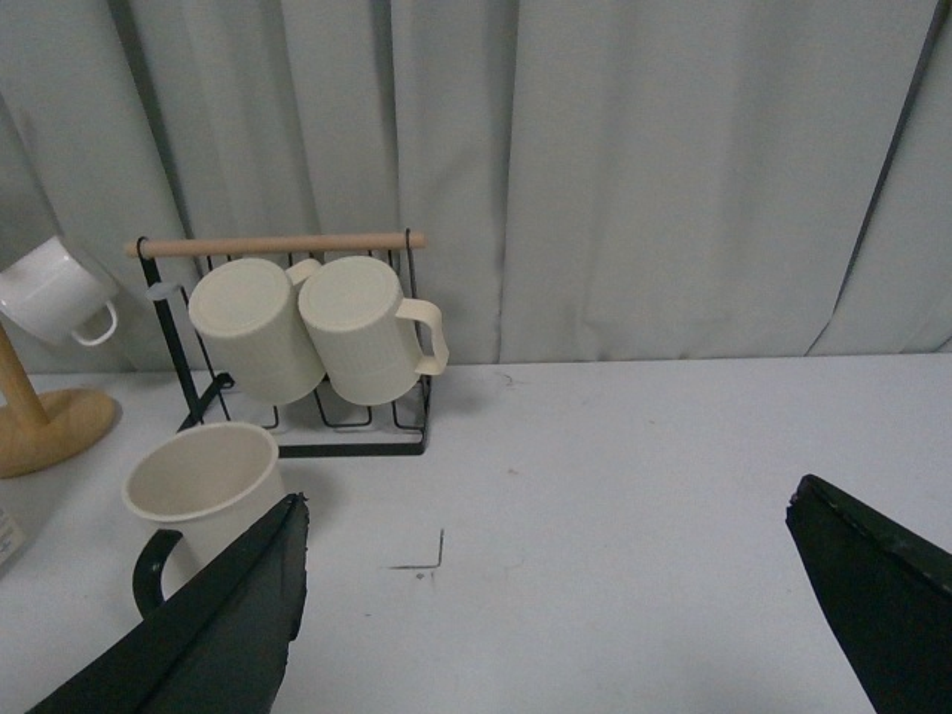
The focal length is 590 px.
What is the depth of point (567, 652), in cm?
35.4
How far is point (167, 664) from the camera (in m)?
0.06
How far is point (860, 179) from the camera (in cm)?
49.8
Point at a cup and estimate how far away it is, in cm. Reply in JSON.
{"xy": [359, 316], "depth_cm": 41.4}
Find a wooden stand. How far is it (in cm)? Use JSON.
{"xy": [48, 427], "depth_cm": 53.4}
